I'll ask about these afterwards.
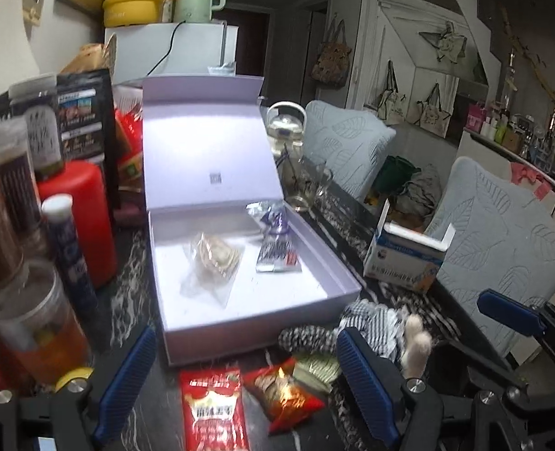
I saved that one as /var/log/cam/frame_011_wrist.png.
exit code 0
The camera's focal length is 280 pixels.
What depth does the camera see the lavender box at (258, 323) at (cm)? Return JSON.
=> {"value_cm": 26}
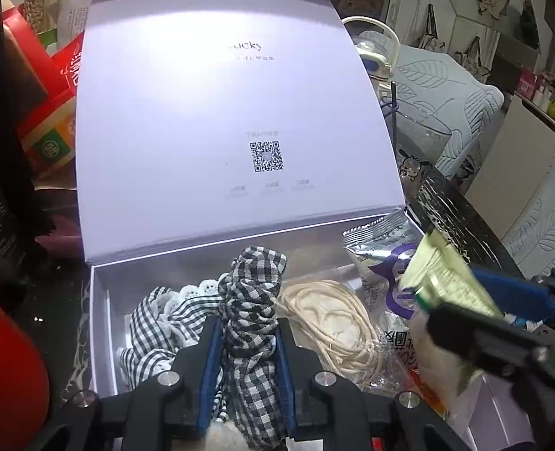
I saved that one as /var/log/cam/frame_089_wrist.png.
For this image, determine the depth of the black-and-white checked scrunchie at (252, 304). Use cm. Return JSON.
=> {"value_cm": 11}
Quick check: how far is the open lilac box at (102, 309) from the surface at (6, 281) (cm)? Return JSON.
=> {"value_cm": 10}
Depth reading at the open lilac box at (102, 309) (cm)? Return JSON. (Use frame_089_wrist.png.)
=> {"value_cm": 12}
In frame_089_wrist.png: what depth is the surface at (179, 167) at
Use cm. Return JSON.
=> {"value_cm": 15}
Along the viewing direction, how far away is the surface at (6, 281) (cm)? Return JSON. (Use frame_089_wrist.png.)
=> {"value_cm": 13}
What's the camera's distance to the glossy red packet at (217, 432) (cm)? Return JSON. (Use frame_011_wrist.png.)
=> {"value_cm": 19}
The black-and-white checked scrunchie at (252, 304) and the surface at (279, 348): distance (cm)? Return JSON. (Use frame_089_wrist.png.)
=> {"value_cm": 2}
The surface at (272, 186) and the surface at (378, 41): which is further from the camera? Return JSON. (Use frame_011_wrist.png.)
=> {"value": "surface at (378, 41)"}
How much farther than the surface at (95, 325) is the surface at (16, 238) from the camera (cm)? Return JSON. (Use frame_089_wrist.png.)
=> {"value_cm": 3}
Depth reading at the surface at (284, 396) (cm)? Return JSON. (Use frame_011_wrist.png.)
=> {"value_cm": 21}
